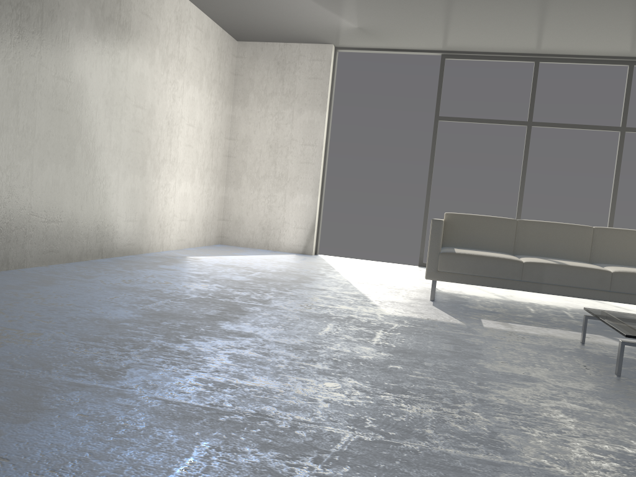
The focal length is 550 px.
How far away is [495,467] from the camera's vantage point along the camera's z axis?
139cm

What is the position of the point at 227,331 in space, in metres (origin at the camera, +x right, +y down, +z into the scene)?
(-0.41, 0.42, 2.50)

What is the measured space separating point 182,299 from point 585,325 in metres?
2.24

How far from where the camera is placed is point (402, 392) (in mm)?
1893

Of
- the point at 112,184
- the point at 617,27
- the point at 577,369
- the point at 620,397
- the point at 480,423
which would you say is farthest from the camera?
the point at 617,27

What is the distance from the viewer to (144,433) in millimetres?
1388

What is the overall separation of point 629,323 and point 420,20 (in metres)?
3.75

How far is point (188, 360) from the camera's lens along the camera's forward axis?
6.63 feet

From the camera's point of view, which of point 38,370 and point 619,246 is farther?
point 619,246

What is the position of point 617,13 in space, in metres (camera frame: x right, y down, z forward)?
(2.59, -1.94, 4.76)

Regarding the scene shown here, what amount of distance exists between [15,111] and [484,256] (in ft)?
10.6

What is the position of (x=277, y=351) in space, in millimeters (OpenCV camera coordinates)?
(-165, 463, 2263)

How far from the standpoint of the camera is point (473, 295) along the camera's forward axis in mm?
4470

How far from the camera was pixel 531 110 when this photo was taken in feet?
20.2

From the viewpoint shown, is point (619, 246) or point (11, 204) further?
point (619, 246)

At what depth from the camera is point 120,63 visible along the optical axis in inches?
176

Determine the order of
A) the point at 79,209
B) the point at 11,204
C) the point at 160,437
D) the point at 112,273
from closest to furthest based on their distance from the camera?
1. the point at 160,437
2. the point at 11,204
3. the point at 112,273
4. the point at 79,209

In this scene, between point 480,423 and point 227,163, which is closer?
point 480,423

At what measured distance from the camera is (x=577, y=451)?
1.54 meters

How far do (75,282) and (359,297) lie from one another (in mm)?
1841

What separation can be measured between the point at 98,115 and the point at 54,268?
4.13ft

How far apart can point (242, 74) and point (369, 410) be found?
573 cm

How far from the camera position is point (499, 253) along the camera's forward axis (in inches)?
165
